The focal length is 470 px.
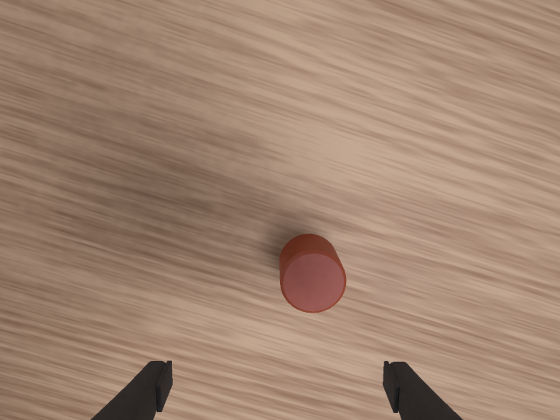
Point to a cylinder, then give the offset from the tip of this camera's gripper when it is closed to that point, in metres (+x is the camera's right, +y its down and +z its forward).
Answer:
(311, 274), offset (0.015, -0.026, 0.059)

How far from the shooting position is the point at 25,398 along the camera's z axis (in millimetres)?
268

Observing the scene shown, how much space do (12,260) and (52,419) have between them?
0.096 meters

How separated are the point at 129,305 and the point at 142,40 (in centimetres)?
13.9

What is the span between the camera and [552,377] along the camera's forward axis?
0.886 feet

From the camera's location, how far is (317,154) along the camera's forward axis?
9.59 inches

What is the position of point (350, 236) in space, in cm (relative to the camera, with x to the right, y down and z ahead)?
(3.8, 1.4, 25.2)

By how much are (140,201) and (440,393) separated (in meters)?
0.200

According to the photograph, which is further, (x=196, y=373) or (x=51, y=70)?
(x=196, y=373)

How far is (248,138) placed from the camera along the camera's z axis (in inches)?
9.51

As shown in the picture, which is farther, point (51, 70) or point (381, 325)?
point (381, 325)

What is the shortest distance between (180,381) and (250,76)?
172mm

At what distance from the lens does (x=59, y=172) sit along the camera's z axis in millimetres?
243

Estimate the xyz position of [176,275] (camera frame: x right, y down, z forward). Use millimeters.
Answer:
(-56, 36, 255)

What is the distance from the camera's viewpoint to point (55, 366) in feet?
0.868

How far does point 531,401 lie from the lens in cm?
27.3

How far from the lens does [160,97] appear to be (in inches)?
9.33
